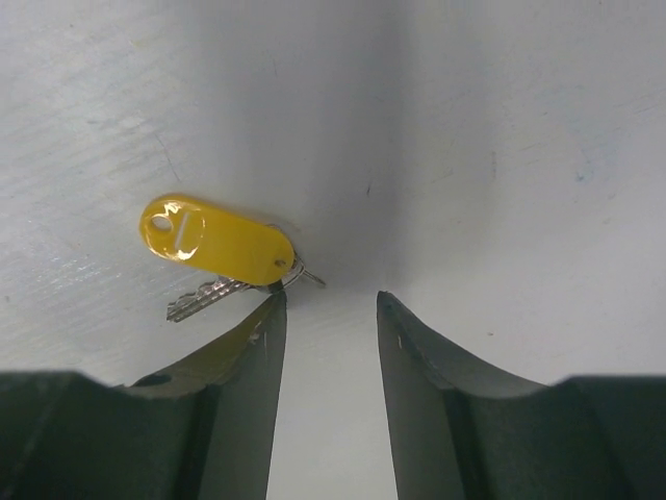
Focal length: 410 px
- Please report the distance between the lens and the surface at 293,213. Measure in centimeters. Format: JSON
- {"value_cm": 13.2}
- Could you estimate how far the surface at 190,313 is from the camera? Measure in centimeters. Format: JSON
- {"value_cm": 14.6}
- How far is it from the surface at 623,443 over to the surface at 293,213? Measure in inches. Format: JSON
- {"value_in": 4.4}
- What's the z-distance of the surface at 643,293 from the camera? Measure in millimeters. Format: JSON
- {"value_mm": 192}
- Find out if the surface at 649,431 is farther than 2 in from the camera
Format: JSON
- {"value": false}
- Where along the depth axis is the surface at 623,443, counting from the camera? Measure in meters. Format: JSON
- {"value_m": 0.030}
